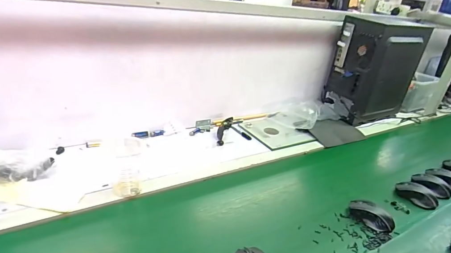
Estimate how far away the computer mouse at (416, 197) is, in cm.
88.6
